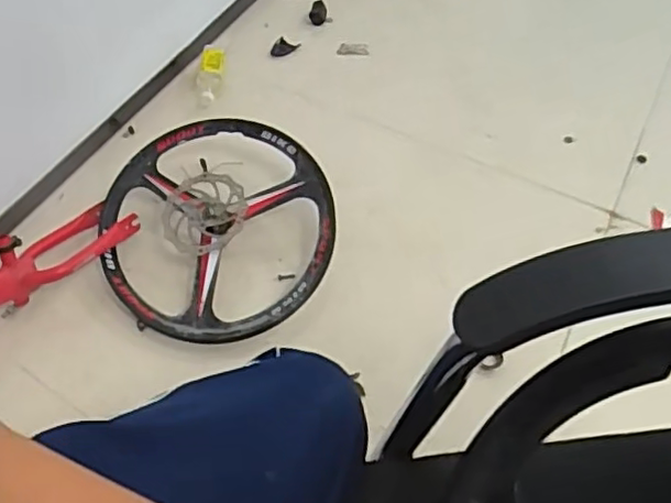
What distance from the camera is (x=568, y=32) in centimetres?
168.4

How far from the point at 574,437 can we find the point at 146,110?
1.072m

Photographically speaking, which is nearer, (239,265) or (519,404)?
(519,404)

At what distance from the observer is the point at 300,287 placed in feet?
3.685

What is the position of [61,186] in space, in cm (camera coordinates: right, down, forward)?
(-54.5, -12.6, 125.8)

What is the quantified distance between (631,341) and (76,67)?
1.175 meters

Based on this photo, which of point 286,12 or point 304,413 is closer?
point 304,413

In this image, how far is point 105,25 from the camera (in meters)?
1.287

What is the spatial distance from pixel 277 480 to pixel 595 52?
1.411m

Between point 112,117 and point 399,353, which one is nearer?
point 399,353

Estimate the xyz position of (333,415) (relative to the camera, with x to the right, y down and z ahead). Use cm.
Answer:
(-0.5, 11.6, 51.6)

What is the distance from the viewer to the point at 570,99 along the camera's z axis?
1496 mm

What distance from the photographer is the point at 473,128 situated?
57.17 inches

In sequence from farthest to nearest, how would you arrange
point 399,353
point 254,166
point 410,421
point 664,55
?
point 664,55, point 254,166, point 399,353, point 410,421

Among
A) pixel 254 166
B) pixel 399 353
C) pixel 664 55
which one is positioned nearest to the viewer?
pixel 399 353

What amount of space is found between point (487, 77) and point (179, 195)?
2.576 feet

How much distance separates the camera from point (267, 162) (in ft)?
4.358

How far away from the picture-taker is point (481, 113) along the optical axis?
4.839 ft

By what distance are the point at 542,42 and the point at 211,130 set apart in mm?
888

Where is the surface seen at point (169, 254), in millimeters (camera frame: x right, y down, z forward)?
(-307, 6, 1213)

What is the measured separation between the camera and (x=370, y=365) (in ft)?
3.631

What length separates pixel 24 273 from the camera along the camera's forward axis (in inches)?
41.45

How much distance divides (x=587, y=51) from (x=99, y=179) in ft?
3.723
